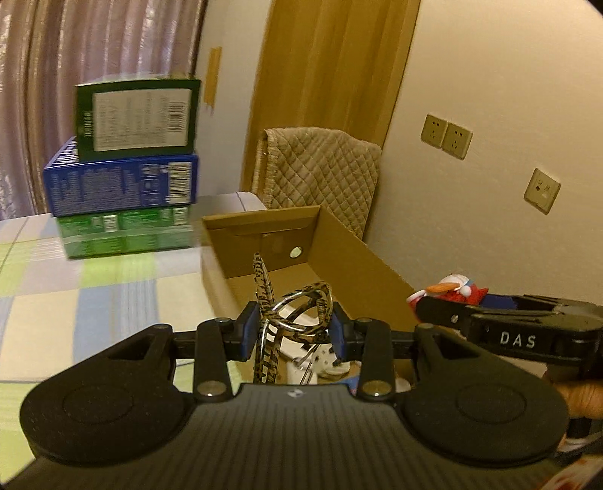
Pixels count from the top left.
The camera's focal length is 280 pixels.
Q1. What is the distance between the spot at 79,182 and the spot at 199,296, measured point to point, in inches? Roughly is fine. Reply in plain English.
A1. Between the spot at 79,182 and the spot at 199,296, the distance is 11 in.

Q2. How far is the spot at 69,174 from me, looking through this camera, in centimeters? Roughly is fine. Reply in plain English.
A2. The depth of the spot at 69,174 is 33 cm.

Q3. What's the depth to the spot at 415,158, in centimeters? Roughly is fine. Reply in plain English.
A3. The spot at 415,158 appears at a camera distance of 83 cm.

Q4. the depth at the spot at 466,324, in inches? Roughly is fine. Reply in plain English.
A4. The camera sees the spot at 466,324 at a depth of 6 in.

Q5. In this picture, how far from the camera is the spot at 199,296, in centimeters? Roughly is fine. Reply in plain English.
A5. The camera sees the spot at 199,296 at a depth of 43 cm.

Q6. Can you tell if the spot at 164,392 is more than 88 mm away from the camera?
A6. No

